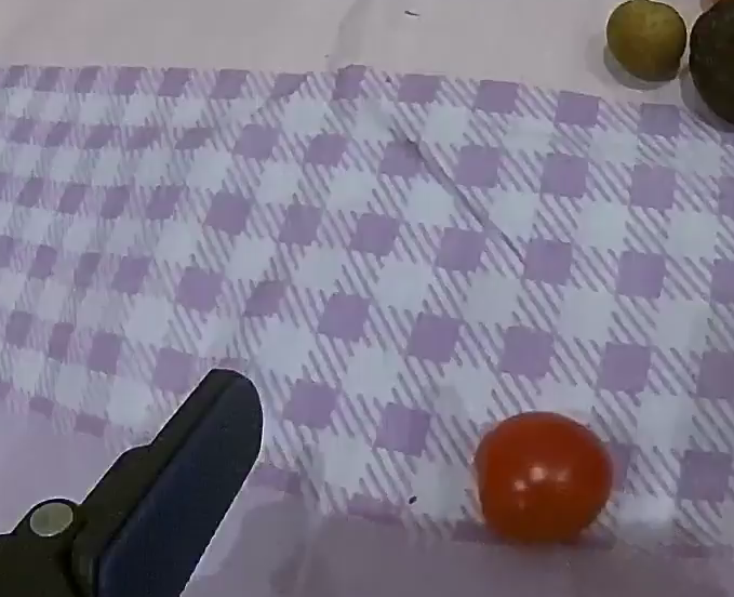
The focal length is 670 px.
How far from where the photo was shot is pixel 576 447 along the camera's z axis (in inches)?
5.46

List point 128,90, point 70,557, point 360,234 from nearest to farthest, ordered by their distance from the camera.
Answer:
point 70,557 < point 360,234 < point 128,90

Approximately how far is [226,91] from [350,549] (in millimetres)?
162

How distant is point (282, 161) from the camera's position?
21.7 cm

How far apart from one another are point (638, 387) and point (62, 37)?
0.290 metres

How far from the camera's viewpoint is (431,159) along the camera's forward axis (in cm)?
20.1

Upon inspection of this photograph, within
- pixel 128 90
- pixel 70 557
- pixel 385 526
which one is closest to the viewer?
pixel 70 557

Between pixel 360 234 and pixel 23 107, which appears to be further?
pixel 23 107

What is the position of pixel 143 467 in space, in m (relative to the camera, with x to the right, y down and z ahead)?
(-0.032, 0.024, 0.089)

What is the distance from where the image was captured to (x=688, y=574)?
14.1cm

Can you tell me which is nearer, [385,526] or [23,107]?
[385,526]

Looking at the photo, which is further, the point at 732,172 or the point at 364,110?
the point at 364,110

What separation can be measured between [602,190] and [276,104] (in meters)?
0.116

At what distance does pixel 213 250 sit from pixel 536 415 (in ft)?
0.382

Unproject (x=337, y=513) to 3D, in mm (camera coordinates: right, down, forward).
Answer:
(-10, 57, 172)

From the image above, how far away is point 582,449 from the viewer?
0.139 meters

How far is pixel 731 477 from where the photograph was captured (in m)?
0.146

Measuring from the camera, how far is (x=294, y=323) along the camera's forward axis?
195 mm

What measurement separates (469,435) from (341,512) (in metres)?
0.040

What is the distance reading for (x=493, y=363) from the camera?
0.573ft

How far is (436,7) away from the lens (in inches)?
8.81

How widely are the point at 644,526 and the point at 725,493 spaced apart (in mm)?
22

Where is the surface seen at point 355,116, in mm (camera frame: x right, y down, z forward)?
(-5, -59, 215)
